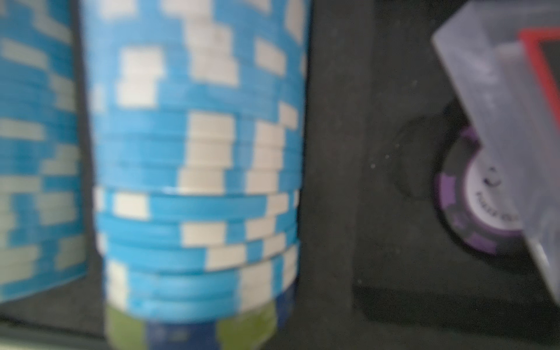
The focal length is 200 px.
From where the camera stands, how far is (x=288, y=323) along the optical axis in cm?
3.8

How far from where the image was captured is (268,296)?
0.027 meters

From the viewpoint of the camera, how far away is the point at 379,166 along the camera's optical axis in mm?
49

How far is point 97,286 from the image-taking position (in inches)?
1.75

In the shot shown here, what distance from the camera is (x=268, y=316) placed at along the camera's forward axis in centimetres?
2.7

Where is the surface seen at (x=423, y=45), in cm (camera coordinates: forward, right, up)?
(4.5, 3.4, 2.9)

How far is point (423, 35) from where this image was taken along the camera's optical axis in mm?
46

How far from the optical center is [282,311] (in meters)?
0.029

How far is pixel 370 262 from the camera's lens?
1.99 inches

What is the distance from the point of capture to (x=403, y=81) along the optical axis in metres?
0.046
